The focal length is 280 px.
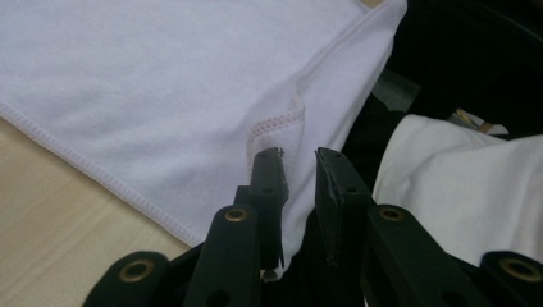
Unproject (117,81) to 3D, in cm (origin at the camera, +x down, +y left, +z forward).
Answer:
(-5.0, 10.6, 19.0)

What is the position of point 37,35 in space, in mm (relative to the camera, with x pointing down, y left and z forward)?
(-81, 160, 189)

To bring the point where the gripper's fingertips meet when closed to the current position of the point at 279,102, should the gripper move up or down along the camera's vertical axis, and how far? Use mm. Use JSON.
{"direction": "up", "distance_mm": 47}

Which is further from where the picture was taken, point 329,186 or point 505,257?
point 329,186

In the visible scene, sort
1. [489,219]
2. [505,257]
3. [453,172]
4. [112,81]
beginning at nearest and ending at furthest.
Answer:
[505,257] → [112,81] → [489,219] → [453,172]

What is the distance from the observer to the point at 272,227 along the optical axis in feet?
0.253

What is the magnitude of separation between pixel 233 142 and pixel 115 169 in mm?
73

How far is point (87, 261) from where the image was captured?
0.127 meters

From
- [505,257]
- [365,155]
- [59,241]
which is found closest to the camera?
[505,257]

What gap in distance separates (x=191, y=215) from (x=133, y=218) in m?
0.031

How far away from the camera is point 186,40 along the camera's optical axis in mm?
232

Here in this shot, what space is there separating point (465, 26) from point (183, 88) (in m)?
0.377

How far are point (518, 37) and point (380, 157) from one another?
0.245 metres

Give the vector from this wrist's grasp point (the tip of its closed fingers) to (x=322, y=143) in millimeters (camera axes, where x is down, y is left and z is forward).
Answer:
(-15, -28, 97)

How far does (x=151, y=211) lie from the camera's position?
0.499 feet

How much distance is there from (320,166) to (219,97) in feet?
0.438

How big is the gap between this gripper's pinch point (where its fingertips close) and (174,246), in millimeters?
76

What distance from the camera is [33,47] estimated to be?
0.183 m

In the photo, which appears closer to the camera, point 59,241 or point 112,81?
point 59,241

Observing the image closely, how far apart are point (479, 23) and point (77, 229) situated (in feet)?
1.523

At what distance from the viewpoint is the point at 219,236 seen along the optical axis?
63mm

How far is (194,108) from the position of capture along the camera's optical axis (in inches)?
7.81

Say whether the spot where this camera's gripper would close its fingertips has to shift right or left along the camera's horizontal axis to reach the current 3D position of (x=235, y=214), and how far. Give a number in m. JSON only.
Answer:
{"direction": "left", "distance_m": 0.019}

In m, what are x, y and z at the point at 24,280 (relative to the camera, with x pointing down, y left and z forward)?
(0.054, 0.104, 0.117)

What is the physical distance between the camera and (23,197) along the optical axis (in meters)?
0.133

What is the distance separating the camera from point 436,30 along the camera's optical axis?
0.395m
